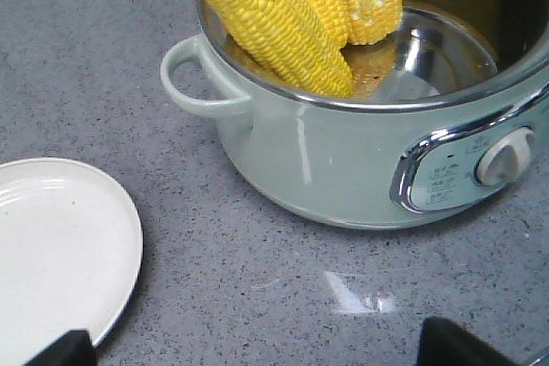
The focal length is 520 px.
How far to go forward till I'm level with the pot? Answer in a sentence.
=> The remaining forward travel before the fingers are even with the pot is 17.3 cm.
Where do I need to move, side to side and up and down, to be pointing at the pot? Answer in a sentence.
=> Pointing the fingers straight at the pot calls for a shift of 10.8 cm right and 2.2 cm up.
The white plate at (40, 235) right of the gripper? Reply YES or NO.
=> NO
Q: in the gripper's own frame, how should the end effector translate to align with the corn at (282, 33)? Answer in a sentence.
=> In the plane perpendicular to the gripper's axis, the tool must move to align with the corn at (282, 33) by 2.0 cm right and 6.6 cm up.
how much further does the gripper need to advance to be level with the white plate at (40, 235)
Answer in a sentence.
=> In the pointing direction, the distance still to close between the jaws and the white plate at (40, 235) is 27.7 cm.
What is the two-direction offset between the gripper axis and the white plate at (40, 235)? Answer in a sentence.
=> In gripper coordinates, pointing the fingers straight at the white plate at (40, 235) calls for a shift of 16.3 cm left and 8.2 cm down.
